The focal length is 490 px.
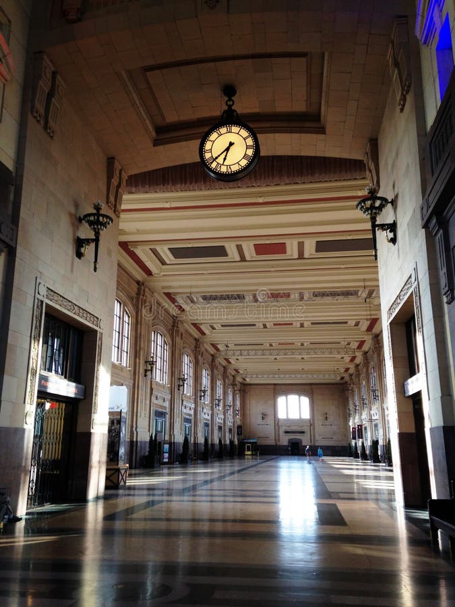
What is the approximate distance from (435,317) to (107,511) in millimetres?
5138

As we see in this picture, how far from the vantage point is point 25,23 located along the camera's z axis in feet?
23.4

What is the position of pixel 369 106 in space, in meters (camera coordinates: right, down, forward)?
(2.36, -3.28, 8.17)

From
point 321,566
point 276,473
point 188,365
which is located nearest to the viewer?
point 321,566

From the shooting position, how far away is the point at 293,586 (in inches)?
136

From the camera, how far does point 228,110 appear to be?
7.84 metres

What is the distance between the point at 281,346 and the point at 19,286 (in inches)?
987

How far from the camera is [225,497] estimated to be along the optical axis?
897 cm

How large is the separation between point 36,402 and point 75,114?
188 inches

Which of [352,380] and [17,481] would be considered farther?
[352,380]

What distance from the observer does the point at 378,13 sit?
666 centimetres

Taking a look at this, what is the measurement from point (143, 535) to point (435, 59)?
255 inches

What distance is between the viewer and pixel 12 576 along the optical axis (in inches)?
146

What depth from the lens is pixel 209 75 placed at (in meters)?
7.96

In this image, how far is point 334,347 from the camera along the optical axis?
30781 mm

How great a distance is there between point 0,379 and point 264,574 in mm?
3845

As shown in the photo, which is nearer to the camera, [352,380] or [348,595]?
[348,595]

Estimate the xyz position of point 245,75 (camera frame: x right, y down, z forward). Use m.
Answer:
(0.30, -3.70, 7.98)

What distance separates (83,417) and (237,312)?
594 inches

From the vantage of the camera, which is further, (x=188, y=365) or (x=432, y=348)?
(x=188, y=365)

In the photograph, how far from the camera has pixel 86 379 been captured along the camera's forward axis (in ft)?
28.2

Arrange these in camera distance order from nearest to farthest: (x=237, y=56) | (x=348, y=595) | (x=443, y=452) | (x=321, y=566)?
(x=348, y=595)
(x=321, y=566)
(x=443, y=452)
(x=237, y=56)

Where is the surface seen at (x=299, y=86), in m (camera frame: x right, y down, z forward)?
(1.21, -3.64, 8.23)
